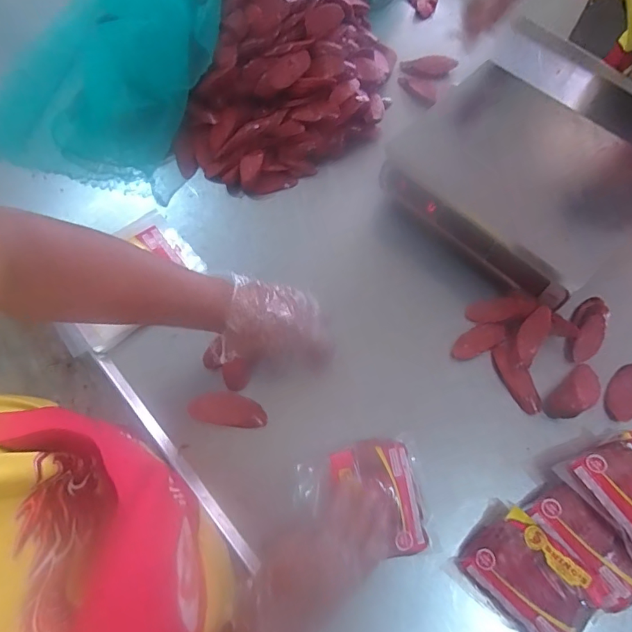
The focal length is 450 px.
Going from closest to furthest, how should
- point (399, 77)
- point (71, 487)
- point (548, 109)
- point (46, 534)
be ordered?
1. point (46, 534)
2. point (71, 487)
3. point (548, 109)
4. point (399, 77)

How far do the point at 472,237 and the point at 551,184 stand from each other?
158mm

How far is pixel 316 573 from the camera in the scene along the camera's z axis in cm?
49.3

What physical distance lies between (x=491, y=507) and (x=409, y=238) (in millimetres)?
414

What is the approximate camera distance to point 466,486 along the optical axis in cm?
59.7

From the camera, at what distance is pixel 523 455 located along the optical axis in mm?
616

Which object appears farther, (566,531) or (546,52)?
(546,52)

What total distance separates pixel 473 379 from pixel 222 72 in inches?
25.83

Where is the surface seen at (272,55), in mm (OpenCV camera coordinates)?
(-73, -441, 770)

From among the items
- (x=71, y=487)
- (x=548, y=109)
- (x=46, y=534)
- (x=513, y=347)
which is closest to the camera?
(x=46, y=534)

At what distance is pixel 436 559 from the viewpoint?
1.848 feet

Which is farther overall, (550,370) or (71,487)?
(550,370)

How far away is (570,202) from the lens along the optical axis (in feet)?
2.316

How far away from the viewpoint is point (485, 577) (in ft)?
1.741

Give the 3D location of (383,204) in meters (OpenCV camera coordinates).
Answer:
(0.114, -0.187, 0.763)

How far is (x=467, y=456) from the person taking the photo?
0.616m

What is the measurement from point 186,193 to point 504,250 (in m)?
0.538

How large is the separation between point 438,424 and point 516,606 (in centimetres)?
22.1

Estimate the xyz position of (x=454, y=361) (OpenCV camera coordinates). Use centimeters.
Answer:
(20.3, 6.7, 66.9)

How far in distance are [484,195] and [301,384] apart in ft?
1.451

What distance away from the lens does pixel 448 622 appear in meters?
0.538

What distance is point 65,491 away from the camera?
308 mm
